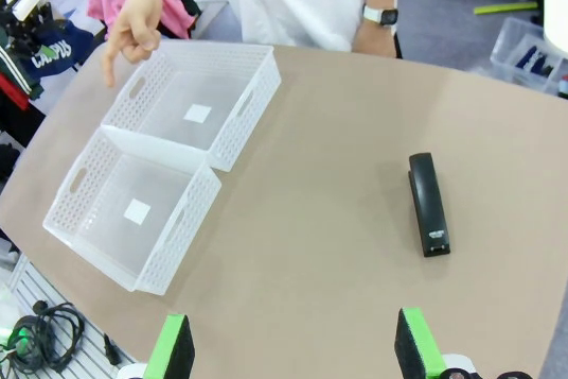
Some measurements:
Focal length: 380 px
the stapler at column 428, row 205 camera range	42.0 centimeters.
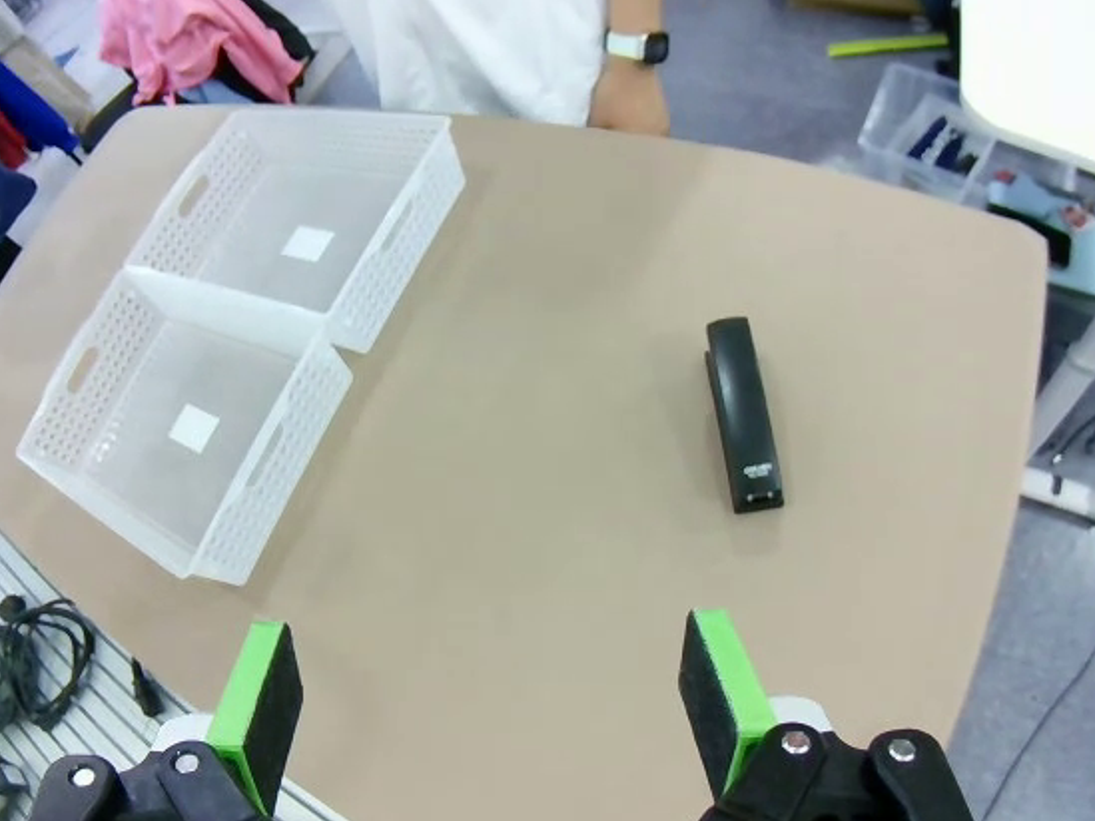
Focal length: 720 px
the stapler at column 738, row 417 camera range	42.1 centimeters.
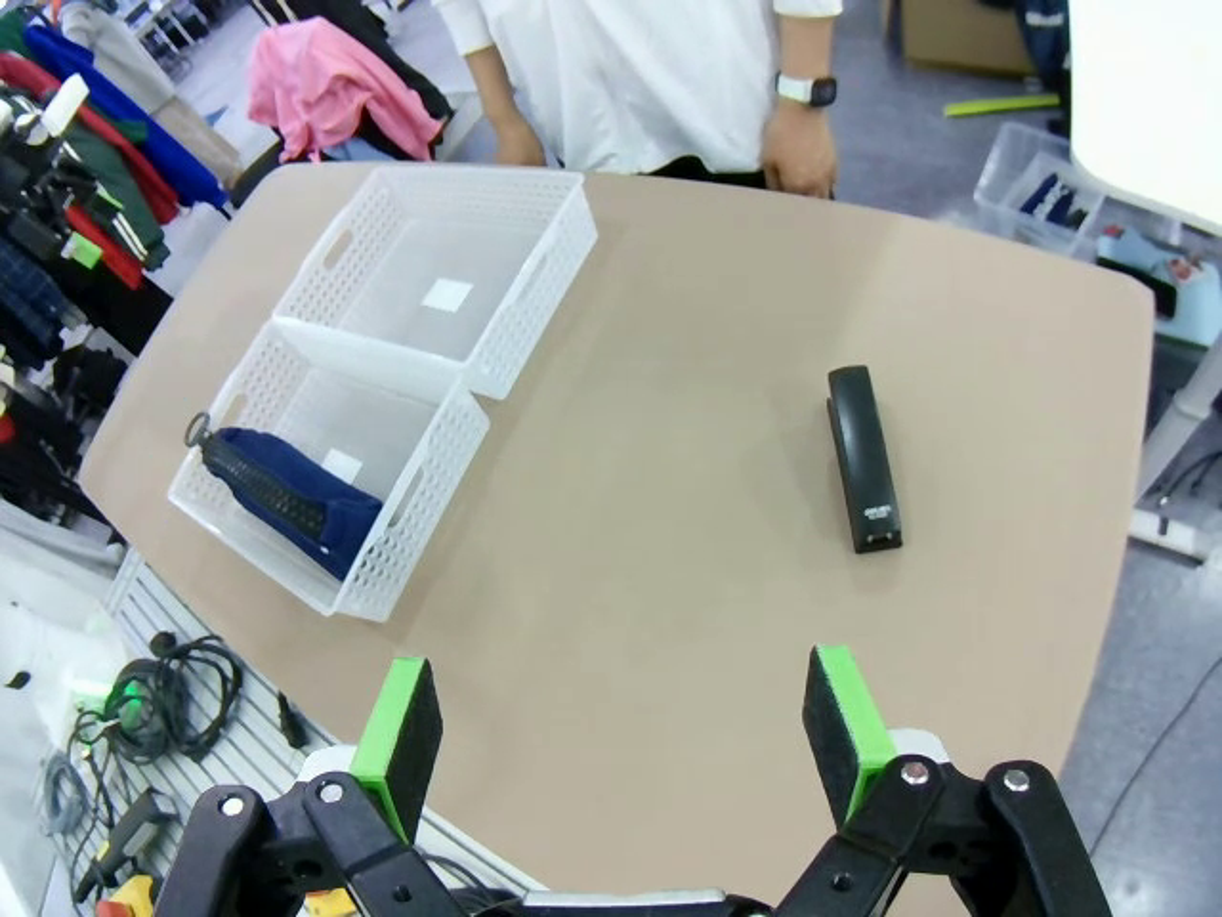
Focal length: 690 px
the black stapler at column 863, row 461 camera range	42.0 centimeters.
